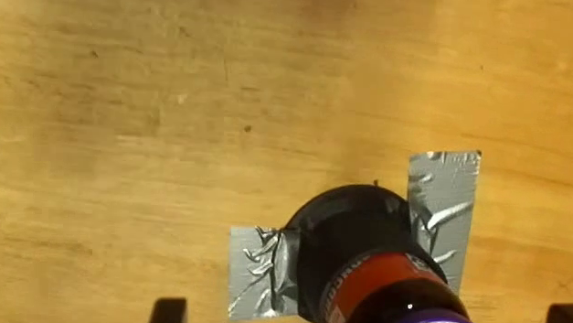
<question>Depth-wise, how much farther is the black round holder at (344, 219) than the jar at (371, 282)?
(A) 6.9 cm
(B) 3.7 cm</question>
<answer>(A) 6.9 cm</answer>
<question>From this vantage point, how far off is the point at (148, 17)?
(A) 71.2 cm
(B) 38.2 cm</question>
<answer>(B) 38.2 cm</answer>
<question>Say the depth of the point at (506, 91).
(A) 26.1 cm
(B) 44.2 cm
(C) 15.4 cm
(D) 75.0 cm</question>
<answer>(B) 44.2 cm</answer>
